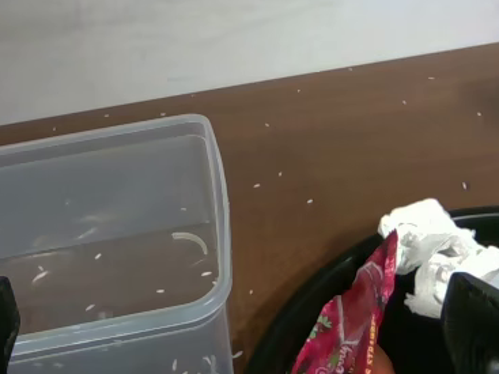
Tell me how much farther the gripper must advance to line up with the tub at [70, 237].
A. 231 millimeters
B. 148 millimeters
A. 231 millimeters
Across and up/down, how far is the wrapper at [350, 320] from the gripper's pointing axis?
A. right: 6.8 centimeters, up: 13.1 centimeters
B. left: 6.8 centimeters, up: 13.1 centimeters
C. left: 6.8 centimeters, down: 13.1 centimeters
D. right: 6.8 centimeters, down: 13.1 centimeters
D. right: 6.8 centimeters, down: 13.1 centimeters
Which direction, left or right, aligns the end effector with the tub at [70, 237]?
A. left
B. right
A. left
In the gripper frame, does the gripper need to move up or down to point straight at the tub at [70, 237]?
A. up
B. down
B. down
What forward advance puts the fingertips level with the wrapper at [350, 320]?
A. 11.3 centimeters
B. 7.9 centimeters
A. 11.3 centimeters
